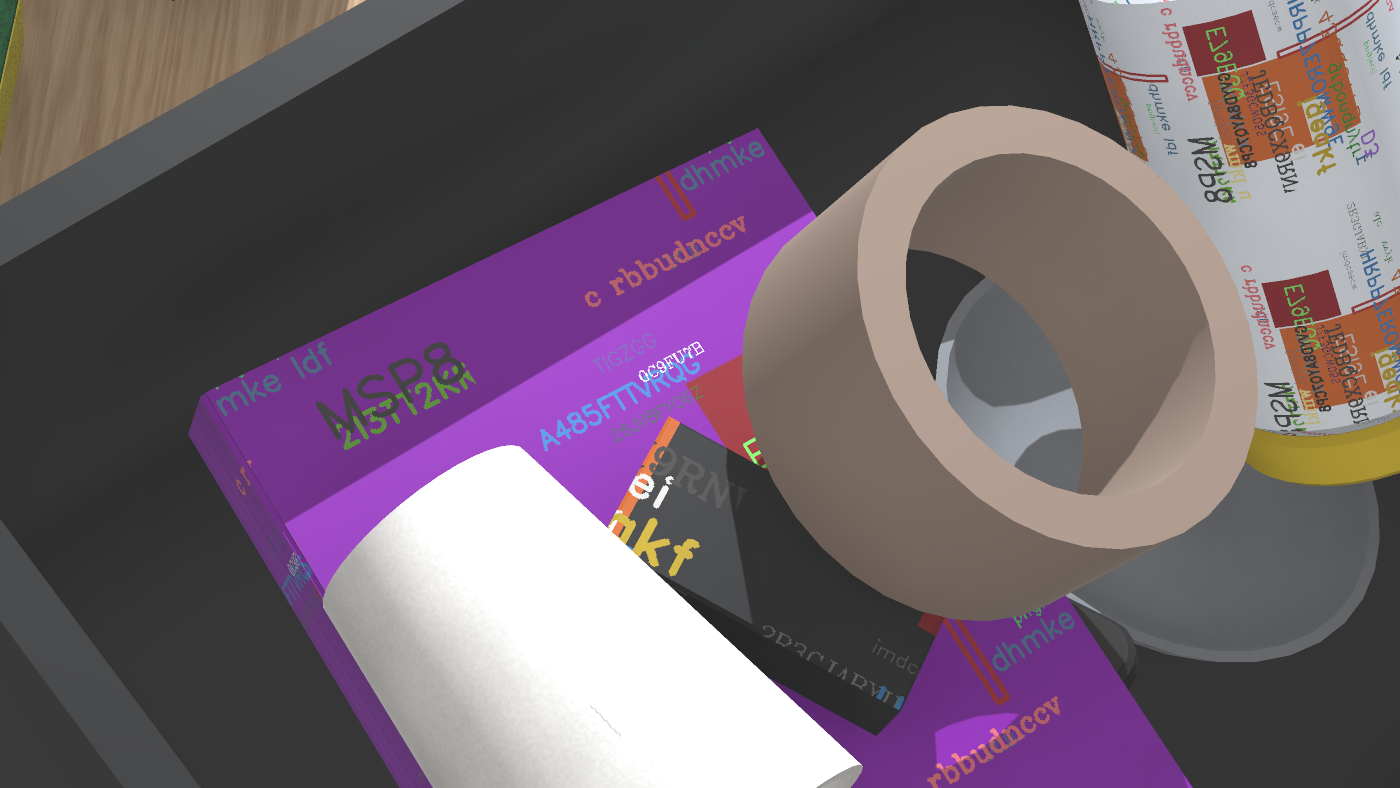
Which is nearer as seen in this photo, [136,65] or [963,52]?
[136,65]

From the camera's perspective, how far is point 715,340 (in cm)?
57.8

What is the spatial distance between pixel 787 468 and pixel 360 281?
0.15m

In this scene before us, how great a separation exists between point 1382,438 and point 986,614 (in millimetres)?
137

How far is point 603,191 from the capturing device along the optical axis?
0.70 meters

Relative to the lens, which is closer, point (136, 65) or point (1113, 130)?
point (136, 65)

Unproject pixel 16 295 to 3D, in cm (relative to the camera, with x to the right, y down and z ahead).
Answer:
(-13.1, -1.9, 49.1)

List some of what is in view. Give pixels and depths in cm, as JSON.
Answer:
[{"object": "box", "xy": [770, 580], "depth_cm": 53.4}]

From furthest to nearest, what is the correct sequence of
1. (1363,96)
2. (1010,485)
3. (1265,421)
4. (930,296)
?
1. (930,296)
2. (1265,421)
3. (1363,96)
4. (1010,485)

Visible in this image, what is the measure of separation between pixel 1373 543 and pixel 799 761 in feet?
0.78

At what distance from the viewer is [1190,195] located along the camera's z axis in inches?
23.53

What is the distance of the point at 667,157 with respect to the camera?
711 millimetres

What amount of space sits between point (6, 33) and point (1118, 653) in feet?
1.03

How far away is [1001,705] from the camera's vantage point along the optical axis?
0.56m

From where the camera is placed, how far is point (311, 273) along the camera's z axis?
0.59m

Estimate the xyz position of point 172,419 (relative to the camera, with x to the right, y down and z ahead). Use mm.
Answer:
(-127, 6, 614)

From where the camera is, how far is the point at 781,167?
60.0cm

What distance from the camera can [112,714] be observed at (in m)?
0.45
